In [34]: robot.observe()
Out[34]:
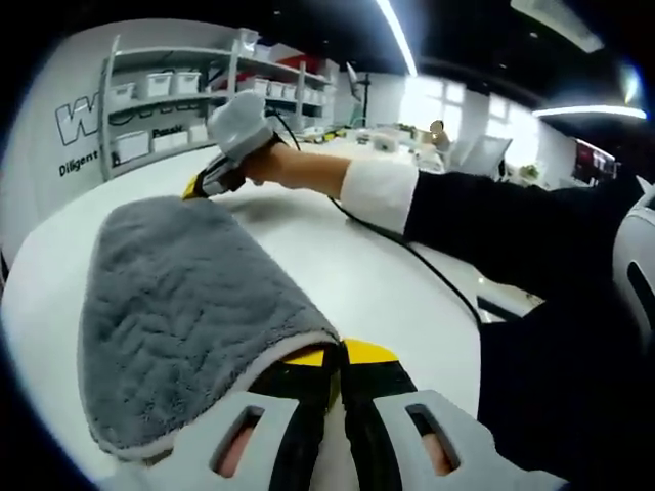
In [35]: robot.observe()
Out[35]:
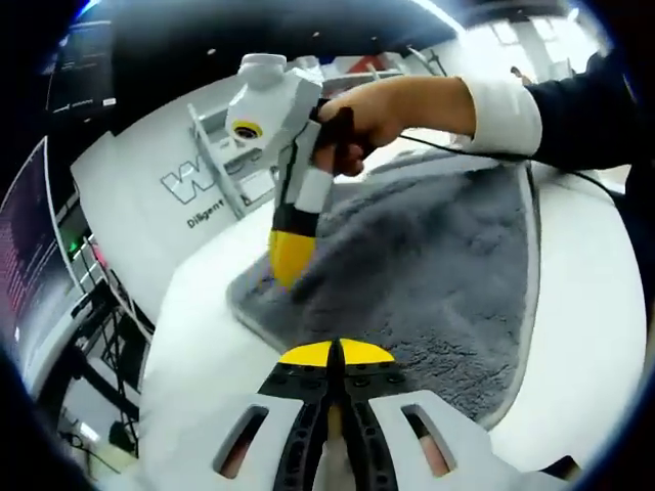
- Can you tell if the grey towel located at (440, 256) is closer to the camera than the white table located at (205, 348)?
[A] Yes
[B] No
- A
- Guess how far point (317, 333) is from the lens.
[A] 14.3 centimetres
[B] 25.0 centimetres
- A
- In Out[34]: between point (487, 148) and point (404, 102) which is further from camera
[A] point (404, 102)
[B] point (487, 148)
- A
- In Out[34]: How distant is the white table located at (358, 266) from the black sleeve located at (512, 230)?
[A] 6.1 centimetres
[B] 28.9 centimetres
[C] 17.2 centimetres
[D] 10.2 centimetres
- C
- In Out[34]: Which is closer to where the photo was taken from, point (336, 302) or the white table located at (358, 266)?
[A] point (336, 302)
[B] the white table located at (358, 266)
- A
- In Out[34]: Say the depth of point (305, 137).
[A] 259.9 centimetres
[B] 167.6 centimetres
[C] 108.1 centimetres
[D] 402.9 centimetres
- C
